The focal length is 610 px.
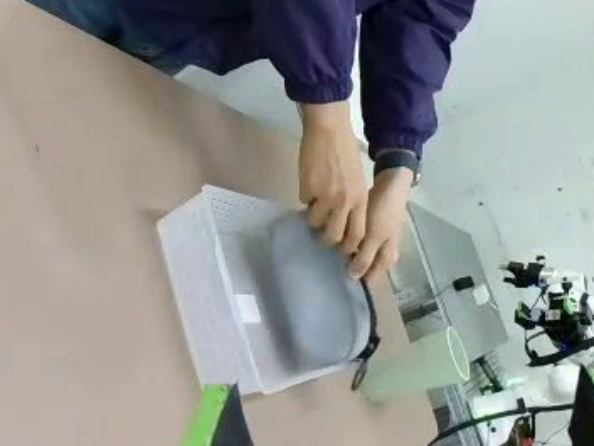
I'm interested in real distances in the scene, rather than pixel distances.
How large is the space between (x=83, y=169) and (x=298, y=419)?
0.390m

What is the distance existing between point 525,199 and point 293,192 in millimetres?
2674

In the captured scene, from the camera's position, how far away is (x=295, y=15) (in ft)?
1.896

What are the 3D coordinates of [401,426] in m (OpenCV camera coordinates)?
(0.171, 0.346, 0.986)

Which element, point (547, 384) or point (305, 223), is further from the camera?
point (547, 384)

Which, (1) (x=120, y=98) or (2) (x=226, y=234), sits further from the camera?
(2) (x=226, y=234)

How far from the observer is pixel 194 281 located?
60.0cm

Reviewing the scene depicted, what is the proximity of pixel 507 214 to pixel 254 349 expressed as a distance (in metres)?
2.950

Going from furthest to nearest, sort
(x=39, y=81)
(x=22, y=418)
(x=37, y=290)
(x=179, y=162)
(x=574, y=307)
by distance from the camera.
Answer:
(x=574, y=307)
(x=179, y=162)
(x=39, y=81)
(x=37, y=290)
(x=22, y=418)

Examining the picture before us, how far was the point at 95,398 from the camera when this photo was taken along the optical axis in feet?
1.524

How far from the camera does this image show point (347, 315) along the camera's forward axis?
0.733 m

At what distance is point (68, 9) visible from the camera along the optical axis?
2.331ft

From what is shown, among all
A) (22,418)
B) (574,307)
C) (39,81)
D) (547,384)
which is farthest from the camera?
(547,384)

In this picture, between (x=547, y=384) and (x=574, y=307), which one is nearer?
(x=574, y=307)

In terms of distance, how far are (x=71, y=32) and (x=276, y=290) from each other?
1.317 feet

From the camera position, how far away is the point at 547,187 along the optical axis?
3.265 meters

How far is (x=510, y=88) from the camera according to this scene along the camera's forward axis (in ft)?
11.327

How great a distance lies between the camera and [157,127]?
70.0 centimetres

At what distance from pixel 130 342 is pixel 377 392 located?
0.489 m

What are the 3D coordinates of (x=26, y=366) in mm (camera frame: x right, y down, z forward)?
(-203, 106, 417)

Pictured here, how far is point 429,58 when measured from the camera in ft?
2.680

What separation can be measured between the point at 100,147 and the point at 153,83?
0.164 metres

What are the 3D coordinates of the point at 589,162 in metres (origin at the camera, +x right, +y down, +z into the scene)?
(1.646, -0.338, 3.162)
